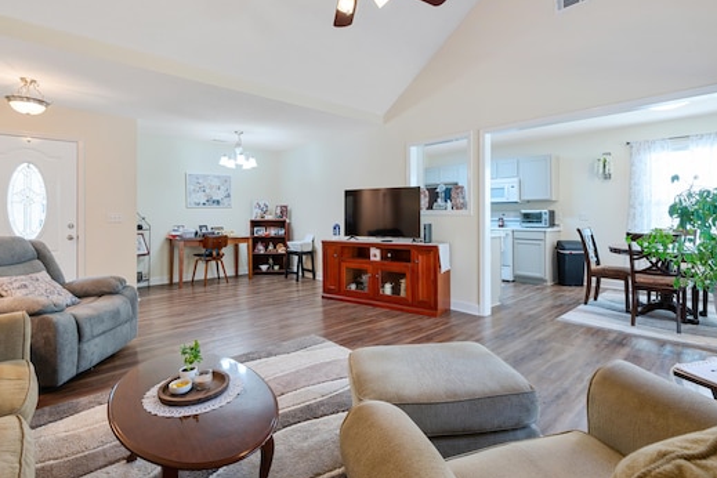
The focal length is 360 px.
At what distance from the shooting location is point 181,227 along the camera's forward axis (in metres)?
6.27

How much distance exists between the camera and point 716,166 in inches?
192

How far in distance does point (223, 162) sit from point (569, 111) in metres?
4.61

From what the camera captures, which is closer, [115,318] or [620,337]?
[115,318]

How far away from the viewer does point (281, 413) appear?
79.9 inches

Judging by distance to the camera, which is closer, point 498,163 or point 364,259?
point 364,259

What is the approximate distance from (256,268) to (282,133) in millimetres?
2704

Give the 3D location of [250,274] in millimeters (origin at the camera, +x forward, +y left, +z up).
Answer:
(6665, 1987, -645)

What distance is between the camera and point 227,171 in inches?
266

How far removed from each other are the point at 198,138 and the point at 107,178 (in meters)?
1.97

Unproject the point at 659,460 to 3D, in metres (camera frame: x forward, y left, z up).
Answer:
(0.40, -0.32, -0.24)

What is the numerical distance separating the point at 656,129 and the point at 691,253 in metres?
3.85

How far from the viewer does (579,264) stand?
5800 millimetres

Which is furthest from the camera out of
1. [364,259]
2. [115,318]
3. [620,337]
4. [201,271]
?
[201,271]

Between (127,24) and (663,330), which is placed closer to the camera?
(127,24)

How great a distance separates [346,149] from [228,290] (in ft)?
9.42

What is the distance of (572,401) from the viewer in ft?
7.37

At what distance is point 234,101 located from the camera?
4008mm

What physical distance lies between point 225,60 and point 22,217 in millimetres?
2961

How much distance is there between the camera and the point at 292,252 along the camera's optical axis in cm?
663

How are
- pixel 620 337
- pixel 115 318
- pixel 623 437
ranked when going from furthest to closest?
pixel 620 337, pixel 115 318, pixel 623 437

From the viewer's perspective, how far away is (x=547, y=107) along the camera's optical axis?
366cm

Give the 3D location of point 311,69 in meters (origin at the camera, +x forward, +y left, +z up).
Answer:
(3.96, 0.52, 1.86)
